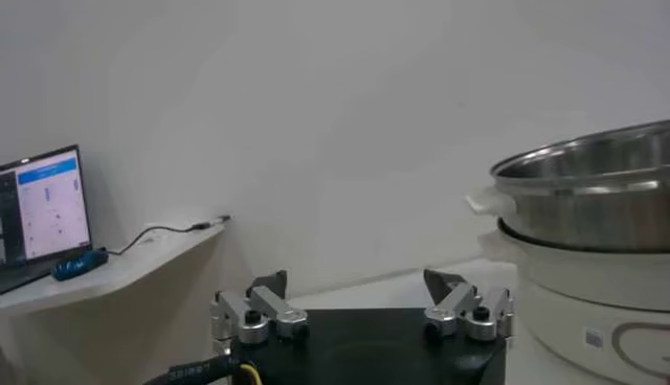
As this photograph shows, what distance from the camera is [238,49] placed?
72.7 centimetres

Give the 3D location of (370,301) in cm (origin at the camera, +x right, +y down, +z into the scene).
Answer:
(6.1, 20.4, 66.1)

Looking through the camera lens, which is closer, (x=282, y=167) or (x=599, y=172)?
(x=599, y=172)

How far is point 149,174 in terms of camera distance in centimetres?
80.2

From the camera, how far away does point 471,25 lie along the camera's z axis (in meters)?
0.659

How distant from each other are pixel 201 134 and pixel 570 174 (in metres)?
0.713

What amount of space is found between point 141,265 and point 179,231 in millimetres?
172

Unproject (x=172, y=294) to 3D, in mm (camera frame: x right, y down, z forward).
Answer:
(-408, 242, 839)

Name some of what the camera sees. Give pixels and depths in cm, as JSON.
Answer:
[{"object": "laptop", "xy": [47, 204], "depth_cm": 79.9}, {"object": "steamer", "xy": [586, 200], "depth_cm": 30.8}]

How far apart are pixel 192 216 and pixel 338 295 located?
387mm

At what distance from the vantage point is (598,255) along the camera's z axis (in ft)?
1.016

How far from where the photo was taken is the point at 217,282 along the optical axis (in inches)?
32.24

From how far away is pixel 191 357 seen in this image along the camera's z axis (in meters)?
0.857

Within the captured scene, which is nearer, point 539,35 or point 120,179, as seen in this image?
point 539,35

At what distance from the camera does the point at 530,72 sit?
2.168 ft

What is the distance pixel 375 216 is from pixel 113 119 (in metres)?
0.644

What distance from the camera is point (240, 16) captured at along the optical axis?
714mm

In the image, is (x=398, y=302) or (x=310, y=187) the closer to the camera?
(x=398, y=302)
